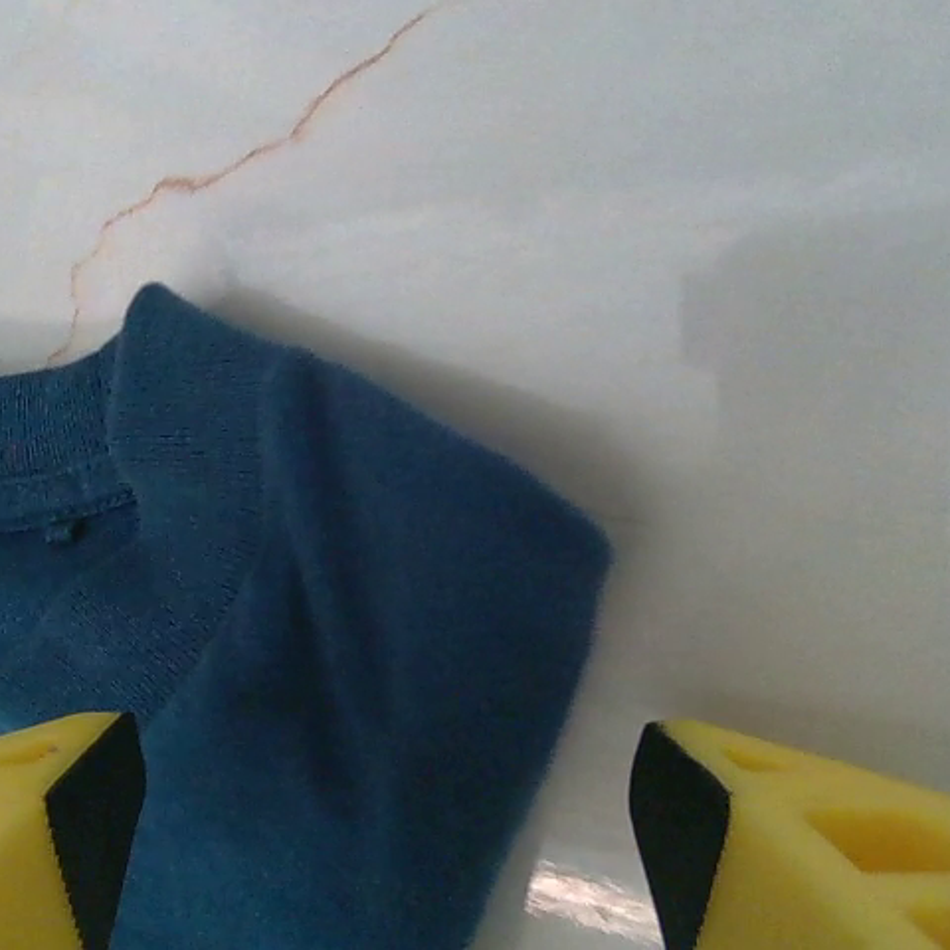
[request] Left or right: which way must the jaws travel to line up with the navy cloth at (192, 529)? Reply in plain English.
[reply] Left!
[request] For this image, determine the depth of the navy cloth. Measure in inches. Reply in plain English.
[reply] Somewhere near 5 inches.
